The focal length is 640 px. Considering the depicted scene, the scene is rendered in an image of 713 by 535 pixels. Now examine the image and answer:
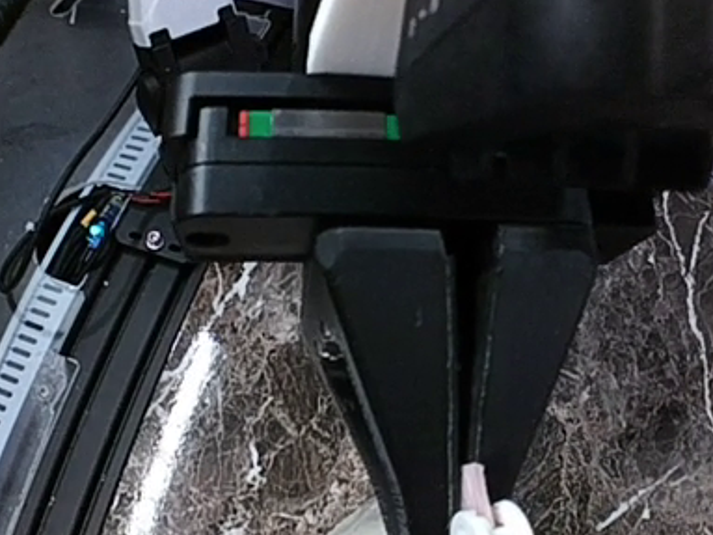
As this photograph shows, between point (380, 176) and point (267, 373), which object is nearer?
point (380, 176)

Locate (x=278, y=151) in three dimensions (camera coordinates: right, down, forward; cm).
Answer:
(-1.2, -1.8, 9.9)

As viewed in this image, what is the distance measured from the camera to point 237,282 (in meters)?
0.469

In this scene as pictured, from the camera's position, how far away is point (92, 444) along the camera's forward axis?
0.397 meters

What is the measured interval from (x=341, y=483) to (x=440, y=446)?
320 mm

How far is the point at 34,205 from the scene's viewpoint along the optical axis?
487 mm

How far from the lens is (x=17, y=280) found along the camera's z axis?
45.0 centimetres

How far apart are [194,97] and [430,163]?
0.040m

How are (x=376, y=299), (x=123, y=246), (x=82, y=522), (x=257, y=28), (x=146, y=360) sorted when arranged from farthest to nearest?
(x=257, y=28), (x=123, y=246), (x=146, y=360), (x=82, y=522), (x=376, y=299)

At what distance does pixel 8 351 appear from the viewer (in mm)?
423

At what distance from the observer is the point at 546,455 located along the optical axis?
418 mm

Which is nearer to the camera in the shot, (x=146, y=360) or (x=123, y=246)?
(x=146, y=360)

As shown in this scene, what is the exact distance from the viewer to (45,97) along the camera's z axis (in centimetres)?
54.8

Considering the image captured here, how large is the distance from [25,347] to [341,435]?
0.241 m

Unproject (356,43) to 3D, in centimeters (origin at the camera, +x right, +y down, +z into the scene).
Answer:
(0.0, -3.4, 9.5)

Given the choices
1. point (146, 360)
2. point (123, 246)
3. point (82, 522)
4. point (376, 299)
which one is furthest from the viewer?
point (123, 246)

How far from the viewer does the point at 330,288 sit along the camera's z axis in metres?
0.098

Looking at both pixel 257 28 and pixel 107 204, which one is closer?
pixel 107 204

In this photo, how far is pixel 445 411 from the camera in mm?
101

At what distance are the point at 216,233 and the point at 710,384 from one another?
1.558ft

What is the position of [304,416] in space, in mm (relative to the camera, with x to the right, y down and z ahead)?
(-36, 100, 421)

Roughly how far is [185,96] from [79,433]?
0.374m
